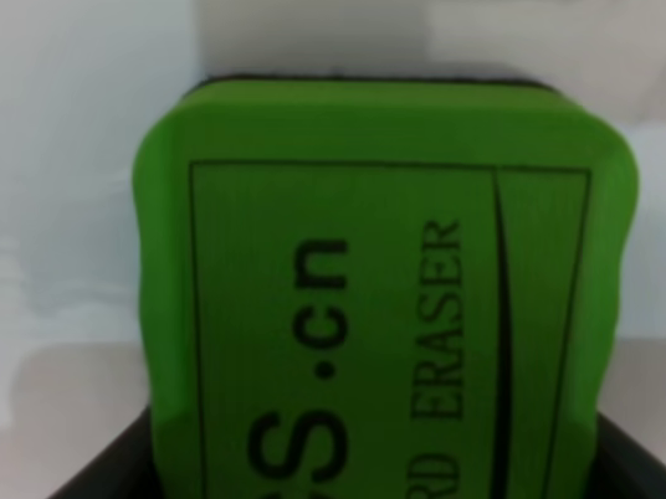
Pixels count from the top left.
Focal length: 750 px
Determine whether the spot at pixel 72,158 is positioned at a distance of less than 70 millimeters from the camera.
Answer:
no
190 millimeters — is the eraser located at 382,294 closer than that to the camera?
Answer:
yes
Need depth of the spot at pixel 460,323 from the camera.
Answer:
86 millimeters
